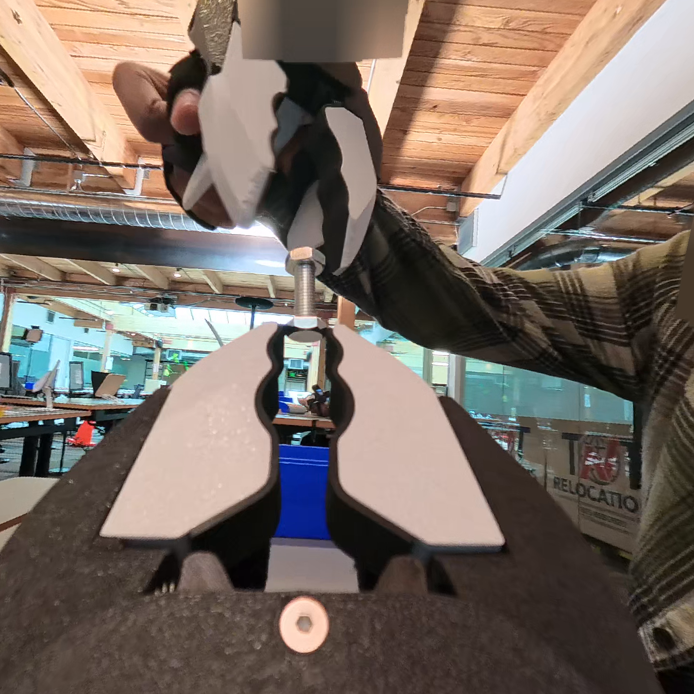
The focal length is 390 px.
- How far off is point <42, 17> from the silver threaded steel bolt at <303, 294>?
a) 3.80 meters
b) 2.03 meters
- a)
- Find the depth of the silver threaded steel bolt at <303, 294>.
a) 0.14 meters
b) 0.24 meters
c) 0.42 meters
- a)
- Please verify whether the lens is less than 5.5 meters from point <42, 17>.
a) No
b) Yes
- b)
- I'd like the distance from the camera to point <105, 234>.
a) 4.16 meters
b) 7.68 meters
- a)
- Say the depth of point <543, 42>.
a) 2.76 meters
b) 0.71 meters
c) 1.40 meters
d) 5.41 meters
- a)
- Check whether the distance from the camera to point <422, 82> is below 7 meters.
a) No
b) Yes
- b)
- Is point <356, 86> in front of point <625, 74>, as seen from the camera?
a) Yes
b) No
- a)
